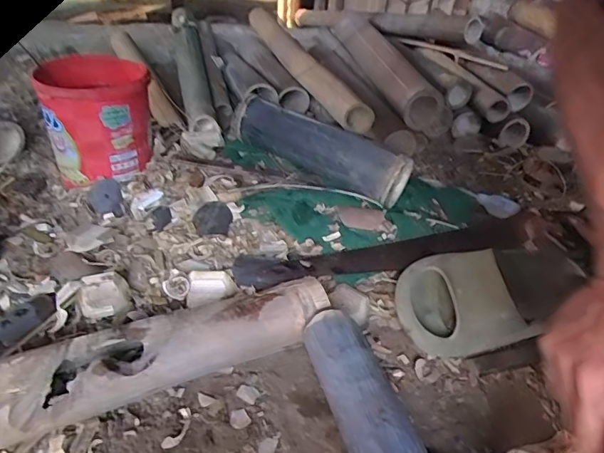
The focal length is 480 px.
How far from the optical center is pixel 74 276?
50.7 centimetres

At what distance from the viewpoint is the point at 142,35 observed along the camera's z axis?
1034 mm

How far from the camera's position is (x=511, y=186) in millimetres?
818

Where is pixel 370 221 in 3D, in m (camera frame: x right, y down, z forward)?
(0.090, -0.006, 0.634)

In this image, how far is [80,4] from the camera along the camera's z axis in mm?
2315

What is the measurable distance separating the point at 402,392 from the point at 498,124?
610 mm

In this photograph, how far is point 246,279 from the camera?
0.53 m

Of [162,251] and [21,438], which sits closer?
[21,438]

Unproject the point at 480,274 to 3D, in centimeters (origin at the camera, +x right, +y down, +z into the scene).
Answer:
(18.7, 5.0, 50.4)

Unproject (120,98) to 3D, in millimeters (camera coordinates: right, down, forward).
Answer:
(-221, -155, 584)

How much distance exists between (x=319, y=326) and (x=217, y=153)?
381mm

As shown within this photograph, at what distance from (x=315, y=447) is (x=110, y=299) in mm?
247

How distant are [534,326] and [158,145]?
52.4cm

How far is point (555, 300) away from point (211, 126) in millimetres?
547

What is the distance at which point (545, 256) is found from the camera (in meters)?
0.56

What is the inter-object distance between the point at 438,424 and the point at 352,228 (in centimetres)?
25.6

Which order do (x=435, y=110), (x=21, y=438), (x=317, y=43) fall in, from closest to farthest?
(x=21, y=438) → (x=435, y=110) → (x=317, y=43)

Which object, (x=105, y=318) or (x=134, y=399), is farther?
(x=105, y=318)

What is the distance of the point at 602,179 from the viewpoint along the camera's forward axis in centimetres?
29.8

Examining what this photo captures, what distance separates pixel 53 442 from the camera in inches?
14.62

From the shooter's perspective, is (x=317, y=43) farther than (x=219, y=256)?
Yes

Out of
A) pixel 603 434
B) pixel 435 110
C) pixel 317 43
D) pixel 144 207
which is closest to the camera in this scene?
pixel 603 434

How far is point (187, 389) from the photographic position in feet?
1.42
